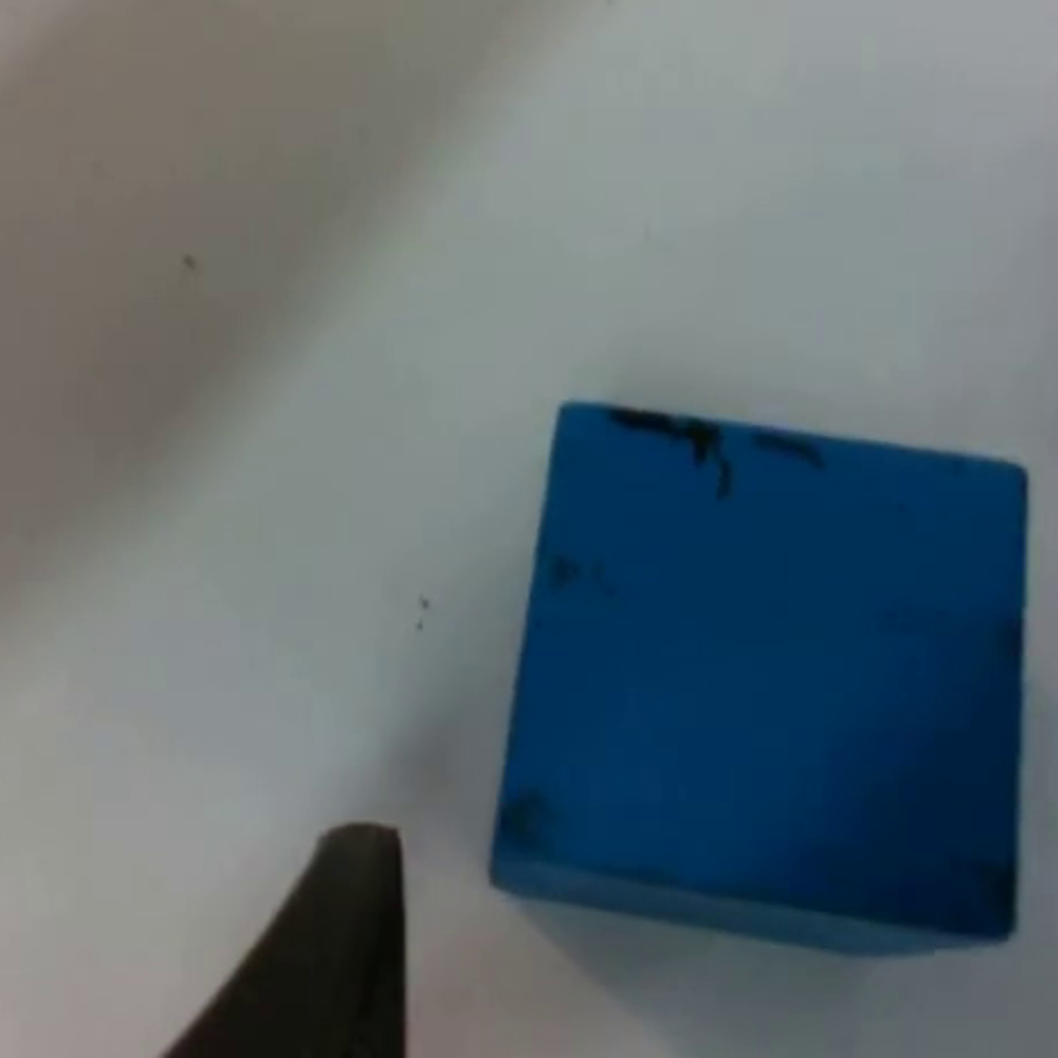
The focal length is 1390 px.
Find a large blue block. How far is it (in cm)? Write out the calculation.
Location: (766, 720)
Opposite edges: (524, 650), (1020, 719)
Span in pixels = √((1020 - 524)² + (719 - 650)²) = 501 px
Real span ≈ 4.9 cm
Depth = focal length × real span / span in pixels = 1390 × 4.9 / 501 = 13.6 cm
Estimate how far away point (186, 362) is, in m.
0.21
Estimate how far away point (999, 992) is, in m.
0.18
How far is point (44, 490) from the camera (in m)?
0.20
